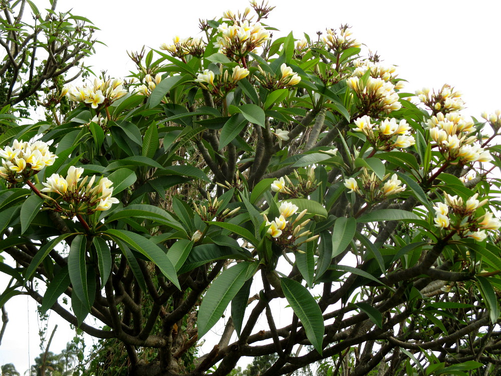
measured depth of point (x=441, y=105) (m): 2.6
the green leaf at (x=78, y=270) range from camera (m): 2.1
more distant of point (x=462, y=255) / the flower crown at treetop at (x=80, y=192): point (x=462, y=255)
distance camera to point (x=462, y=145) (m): 2.2
